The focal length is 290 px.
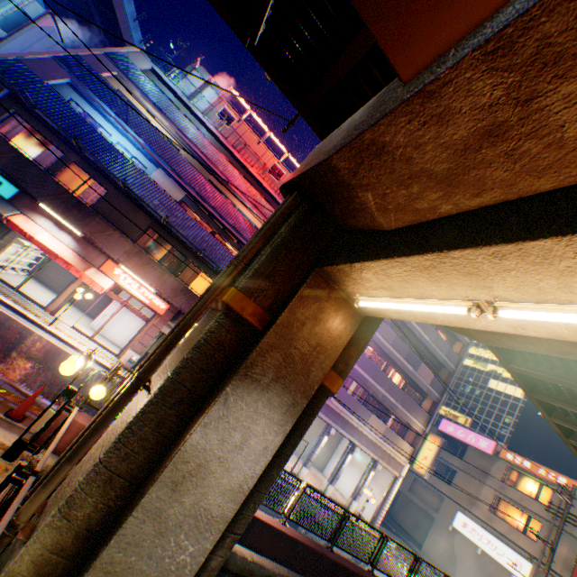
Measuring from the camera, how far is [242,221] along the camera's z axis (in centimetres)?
2077

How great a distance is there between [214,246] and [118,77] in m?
13.5

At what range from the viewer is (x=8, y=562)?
4281mm

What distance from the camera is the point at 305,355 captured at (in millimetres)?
5496

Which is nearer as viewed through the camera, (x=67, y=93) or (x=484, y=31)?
(x=484, y=31)

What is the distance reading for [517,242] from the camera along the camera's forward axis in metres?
2.54

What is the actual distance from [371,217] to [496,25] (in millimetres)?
2519

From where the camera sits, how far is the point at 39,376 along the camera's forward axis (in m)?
9.45

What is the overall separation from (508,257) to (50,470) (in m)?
7.31

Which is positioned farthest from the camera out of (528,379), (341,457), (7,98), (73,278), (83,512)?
(341,457)

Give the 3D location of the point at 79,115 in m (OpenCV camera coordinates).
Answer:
(-10.98, -9.08, 15.17)

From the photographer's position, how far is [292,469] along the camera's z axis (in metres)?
20.6

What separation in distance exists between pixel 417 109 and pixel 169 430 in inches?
222

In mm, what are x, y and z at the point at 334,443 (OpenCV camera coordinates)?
(4826, 16388, 30578)

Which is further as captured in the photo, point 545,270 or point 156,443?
point 156,443

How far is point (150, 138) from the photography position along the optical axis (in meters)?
17.9

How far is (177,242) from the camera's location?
57.3ft

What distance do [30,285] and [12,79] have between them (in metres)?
10.6

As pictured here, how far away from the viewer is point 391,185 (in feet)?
12.2

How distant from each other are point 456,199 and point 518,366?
30.9ft

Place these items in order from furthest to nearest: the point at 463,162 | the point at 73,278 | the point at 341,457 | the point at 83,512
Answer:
the point at 341,457 → the point at 73,278 → the point at 83,512 → the point at 463,162

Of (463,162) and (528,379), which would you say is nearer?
(463,162)

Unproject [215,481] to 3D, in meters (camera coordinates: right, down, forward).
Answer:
(-1.22, 3.20, 4.78)
